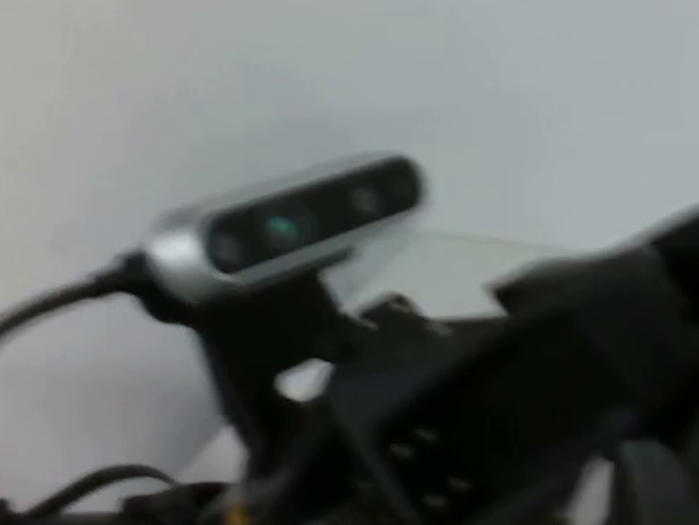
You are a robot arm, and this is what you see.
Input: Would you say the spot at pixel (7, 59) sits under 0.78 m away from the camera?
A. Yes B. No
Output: B
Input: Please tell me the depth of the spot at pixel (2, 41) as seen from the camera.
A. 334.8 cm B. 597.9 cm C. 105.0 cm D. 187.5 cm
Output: C
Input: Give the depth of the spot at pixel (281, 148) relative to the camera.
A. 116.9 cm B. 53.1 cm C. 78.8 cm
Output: A
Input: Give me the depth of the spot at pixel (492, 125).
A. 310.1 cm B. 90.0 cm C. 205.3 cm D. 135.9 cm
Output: B
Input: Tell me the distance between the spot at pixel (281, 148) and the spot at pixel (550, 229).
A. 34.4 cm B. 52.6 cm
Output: A
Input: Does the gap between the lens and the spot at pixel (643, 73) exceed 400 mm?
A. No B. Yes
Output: B
